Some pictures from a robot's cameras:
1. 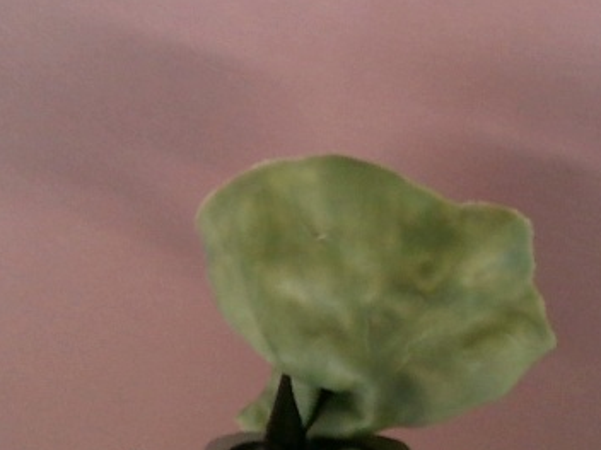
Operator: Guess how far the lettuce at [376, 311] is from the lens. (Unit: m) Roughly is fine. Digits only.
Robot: 0.12
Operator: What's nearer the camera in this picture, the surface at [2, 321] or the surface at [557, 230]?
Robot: surface at [557, 230]
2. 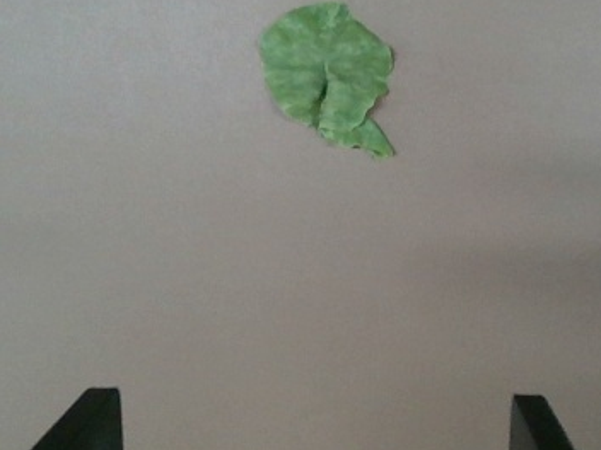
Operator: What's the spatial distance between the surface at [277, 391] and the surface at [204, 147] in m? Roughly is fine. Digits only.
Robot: 0.23
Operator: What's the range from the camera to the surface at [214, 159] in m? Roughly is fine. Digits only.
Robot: 0.59
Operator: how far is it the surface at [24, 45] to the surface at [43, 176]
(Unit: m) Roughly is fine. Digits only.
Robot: 0.12
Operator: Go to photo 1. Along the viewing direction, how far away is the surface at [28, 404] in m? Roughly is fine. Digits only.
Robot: 0.36
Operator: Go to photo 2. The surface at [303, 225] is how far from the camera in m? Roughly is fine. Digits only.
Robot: 0.59
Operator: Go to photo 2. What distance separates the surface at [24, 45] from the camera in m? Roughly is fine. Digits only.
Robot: 0.59
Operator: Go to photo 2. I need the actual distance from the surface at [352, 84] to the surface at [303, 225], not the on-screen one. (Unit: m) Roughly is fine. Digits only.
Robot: 0.13
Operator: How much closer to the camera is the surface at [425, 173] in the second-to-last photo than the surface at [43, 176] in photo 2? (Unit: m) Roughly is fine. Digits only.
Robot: 0.33
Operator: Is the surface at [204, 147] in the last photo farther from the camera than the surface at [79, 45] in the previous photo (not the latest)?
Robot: Yes.
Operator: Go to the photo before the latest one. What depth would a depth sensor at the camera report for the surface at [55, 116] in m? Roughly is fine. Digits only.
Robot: 0.30
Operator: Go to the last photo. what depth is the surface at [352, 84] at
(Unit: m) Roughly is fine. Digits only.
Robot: 0.55
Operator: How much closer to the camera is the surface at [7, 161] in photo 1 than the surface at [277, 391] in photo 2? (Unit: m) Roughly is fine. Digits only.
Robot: 0.31
